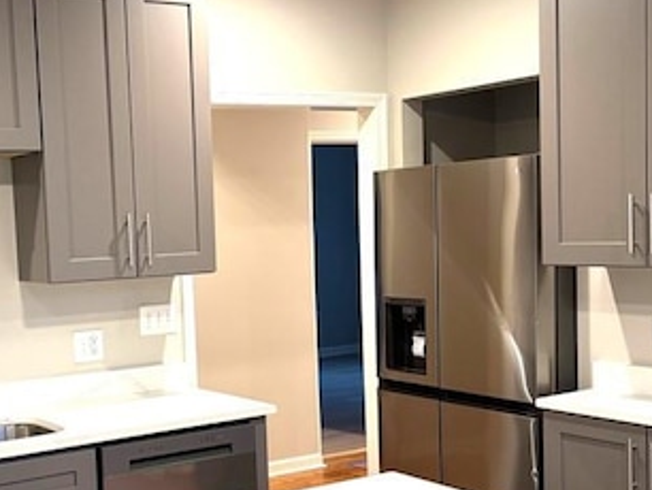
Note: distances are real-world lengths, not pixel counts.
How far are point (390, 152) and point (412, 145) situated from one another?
10cm

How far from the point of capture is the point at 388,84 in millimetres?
4740

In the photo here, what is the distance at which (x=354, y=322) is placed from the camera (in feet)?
36.6

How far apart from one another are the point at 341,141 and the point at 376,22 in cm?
186

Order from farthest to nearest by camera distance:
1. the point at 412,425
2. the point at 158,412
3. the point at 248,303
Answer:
the point at 248,303
the point at 412,425
the point at 158,412

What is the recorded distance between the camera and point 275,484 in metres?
5.63

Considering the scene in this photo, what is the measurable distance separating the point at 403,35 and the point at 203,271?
5.40ft

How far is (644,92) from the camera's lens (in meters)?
3.31

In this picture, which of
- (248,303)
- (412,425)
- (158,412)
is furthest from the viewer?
(248,303)

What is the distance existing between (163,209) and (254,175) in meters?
2.15

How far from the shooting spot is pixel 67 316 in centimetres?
370

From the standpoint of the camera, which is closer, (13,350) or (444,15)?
(13,350)

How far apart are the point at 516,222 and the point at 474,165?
0.99 feet

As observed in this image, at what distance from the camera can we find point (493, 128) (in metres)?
4.92

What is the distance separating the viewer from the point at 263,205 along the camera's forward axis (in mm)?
5770

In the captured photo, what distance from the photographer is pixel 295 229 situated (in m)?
5.92

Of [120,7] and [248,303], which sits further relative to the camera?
[248,303]

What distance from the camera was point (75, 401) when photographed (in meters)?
3.66

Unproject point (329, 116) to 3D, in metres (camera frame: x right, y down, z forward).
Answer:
(0.01, -0.80, 6.26)

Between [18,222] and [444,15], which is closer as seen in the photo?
[18,222]

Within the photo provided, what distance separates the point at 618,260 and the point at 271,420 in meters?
2.87

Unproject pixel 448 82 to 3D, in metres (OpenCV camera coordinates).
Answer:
(0.52, -0.70, 4.45)

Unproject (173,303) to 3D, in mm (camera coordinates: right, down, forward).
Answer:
(-622, 239, 3980)
